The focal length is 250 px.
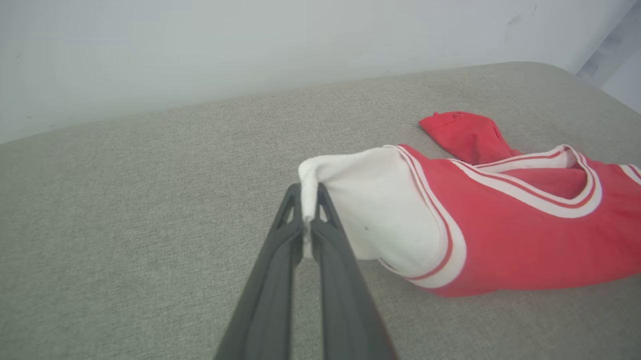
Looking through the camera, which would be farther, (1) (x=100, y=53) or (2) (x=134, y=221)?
(1) (x=100, y=53)

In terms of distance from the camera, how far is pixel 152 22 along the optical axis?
39.0cm

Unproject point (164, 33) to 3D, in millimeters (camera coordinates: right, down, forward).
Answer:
(-262, -239, 407)

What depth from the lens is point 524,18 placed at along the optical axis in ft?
2.00

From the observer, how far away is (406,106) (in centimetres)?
34.6

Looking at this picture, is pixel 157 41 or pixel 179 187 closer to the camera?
pixel 179 187

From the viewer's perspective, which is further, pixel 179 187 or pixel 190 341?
pixel 179 187

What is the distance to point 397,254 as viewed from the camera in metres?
0.13

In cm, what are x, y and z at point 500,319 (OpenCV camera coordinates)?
(13.9, 11.2, 18.0)

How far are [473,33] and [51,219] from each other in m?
0.84

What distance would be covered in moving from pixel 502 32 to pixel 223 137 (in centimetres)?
76.0

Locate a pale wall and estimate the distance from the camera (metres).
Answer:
(201, 49), 0.445 metres

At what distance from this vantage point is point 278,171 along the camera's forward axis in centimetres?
25.7

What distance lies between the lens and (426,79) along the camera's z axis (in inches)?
16.23

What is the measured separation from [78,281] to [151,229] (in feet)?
0.21

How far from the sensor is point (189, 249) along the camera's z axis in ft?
0.67

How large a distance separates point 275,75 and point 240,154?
1.041ft

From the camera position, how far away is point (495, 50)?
0.66 metres
